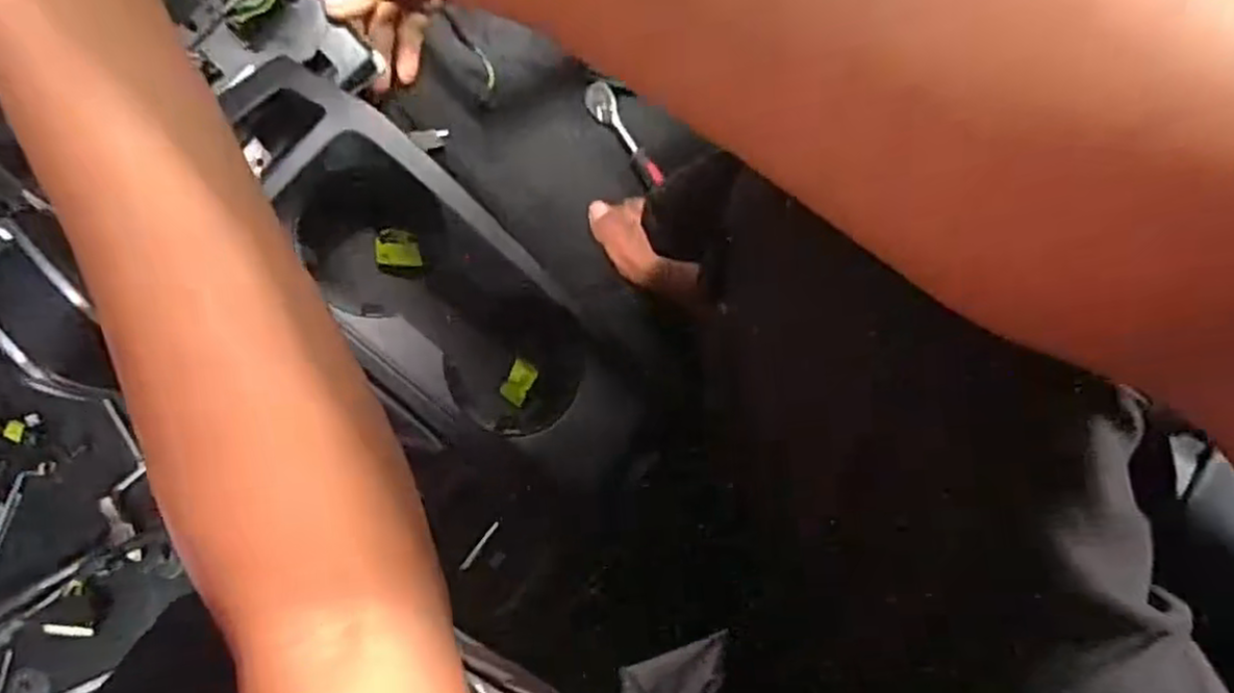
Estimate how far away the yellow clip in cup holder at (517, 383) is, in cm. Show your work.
Edge pixels: (530, 362), (508, 403)
Physical span ≈ 3.3 cm
Span in the image = √((530 − 508)² + (403 − 362)²) = 47 px
Focal length ≈ 730 px
Distance from the camera = focal length × physical span / span in the image = 730 × 3.3 / 47 = 51.3 cm
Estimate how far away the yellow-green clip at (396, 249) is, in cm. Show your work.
Edge pixels: (374, 250), (420, 250)
Physical span ≈ 3.1 cm
Span in the image = 420 − 374 = 46 px
Distance from the camera = focal length × physical span / span in the image = 730 × 3.1 / 46 = 49.2 cm
